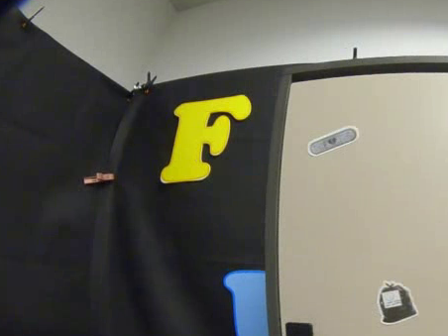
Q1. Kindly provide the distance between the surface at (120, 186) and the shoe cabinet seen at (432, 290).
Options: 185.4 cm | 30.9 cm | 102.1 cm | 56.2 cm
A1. 102.1 cm

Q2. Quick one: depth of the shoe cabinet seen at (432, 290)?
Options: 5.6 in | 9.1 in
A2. 9.1 in

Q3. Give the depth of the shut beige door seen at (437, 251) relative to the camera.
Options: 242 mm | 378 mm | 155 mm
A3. 242 mm

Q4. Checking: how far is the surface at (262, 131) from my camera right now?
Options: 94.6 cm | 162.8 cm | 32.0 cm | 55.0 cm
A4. 94.6 cm

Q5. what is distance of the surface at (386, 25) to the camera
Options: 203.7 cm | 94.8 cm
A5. 94.8 cm

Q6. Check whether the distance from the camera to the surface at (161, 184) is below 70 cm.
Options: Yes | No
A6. No

